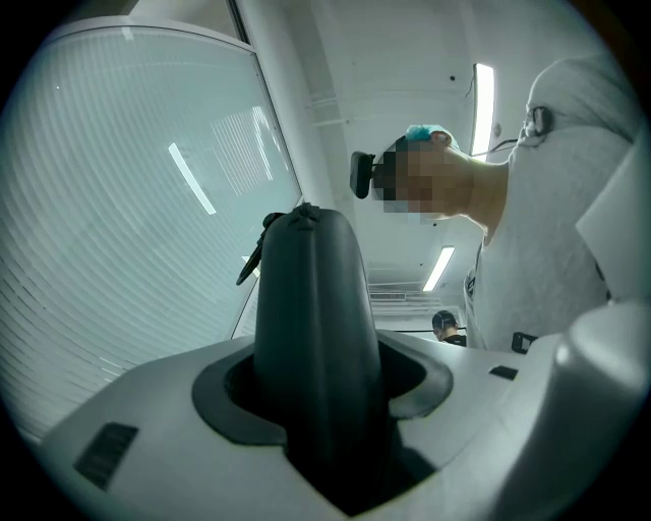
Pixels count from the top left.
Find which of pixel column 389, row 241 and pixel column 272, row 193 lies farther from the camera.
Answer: pixel column 389, row 241
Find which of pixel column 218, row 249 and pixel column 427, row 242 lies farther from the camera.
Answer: pixel column 427, row 242
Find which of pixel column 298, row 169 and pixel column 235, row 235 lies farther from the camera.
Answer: pixel column 298, row 169
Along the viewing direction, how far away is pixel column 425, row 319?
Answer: about 3.437 meters
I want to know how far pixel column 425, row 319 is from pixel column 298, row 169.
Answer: about 4.285 meters
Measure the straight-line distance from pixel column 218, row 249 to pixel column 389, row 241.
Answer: about 2.906 meters
